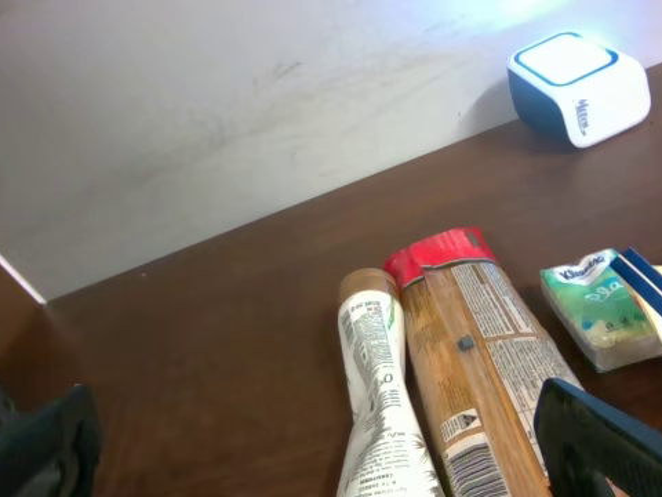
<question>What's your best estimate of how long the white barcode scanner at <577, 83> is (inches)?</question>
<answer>5.8 in</answer>
